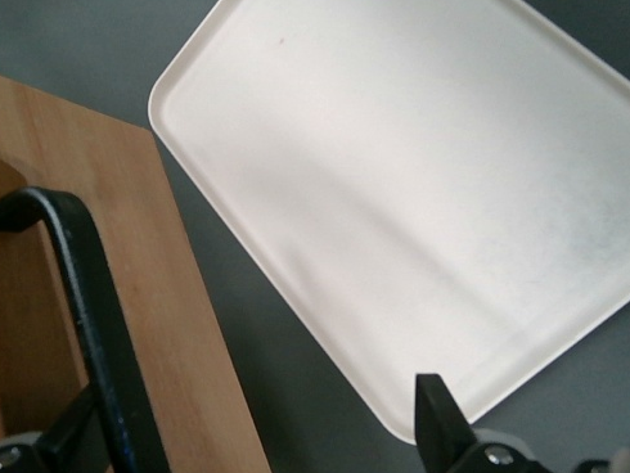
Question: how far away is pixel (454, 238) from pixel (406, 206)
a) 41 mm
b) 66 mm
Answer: a

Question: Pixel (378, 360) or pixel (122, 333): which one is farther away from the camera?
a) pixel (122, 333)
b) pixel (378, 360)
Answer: b

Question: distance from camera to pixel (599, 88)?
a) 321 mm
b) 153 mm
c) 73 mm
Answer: a

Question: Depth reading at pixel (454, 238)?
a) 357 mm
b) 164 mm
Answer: a

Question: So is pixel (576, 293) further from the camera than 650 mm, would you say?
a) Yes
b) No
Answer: b

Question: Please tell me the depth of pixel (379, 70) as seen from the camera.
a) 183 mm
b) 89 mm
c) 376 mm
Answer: c

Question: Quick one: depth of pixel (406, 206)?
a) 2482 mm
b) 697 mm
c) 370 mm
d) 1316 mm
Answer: c

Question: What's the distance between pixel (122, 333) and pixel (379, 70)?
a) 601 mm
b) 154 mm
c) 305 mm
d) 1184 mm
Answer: c

